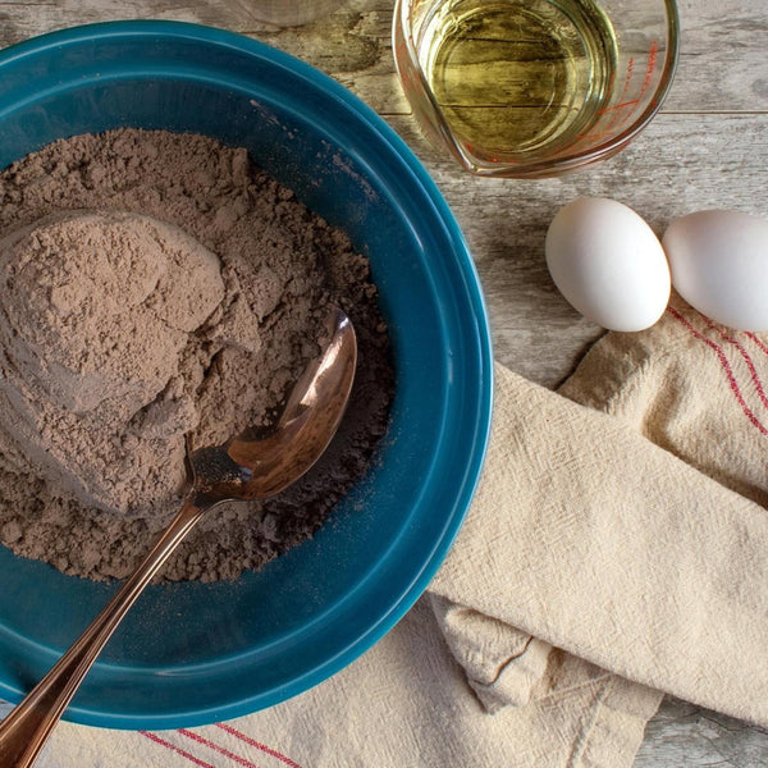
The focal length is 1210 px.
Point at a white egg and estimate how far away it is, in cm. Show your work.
Position in the image: (608, 264)
Endpoints: (565, 206), (653, 323)
Span in the image = sqrt((653 - 565)**2 + (323 - 206)**2) = 146 px
Real span ~ 5.6 cm
Distance from the camera = focal length * real span / span in the image = 1210 * 5.6 / 146 = 46.4 cm
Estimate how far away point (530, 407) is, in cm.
48.7
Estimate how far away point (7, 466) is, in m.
0.447
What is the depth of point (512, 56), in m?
0.486
